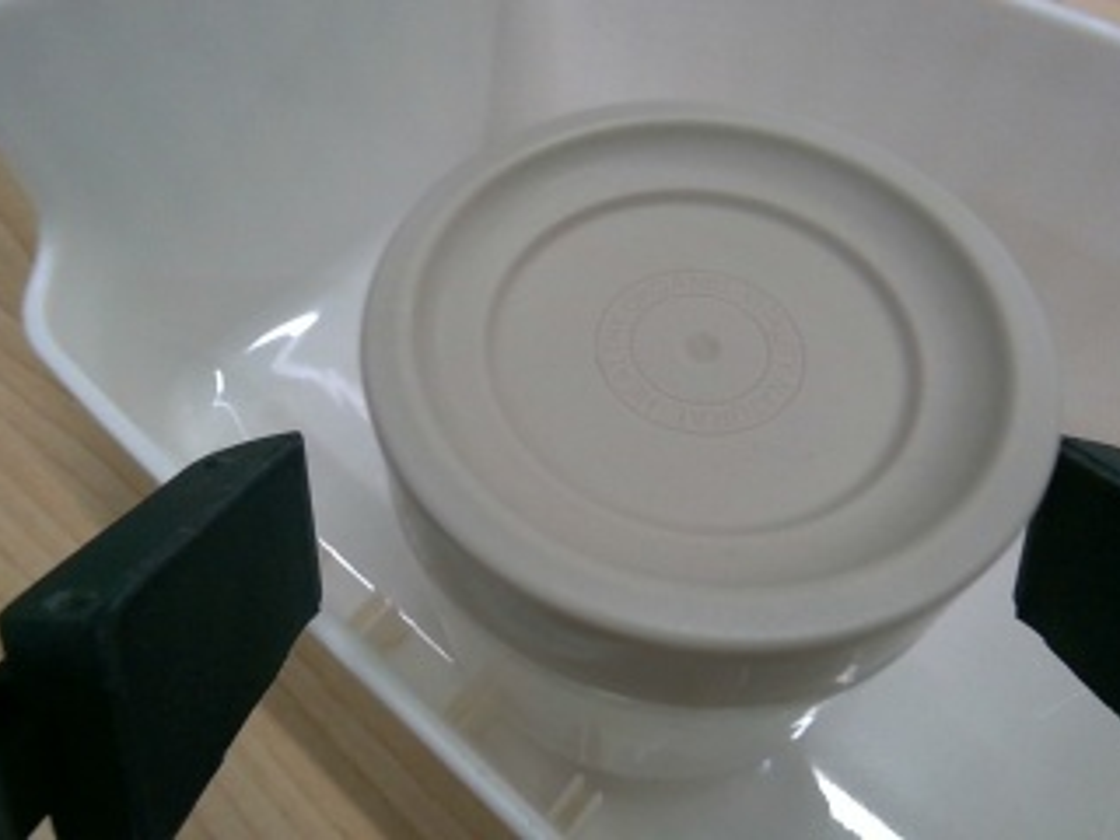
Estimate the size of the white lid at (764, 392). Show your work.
Actual span ~ 7.5 cm
Edges: (373, 303), (1052, 459)
Apparent span = sqrt((1052 - 373)**2 + (459 - 303)**2) = 697 px
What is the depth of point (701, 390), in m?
0.09
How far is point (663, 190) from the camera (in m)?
0.10
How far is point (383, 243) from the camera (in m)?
0.21
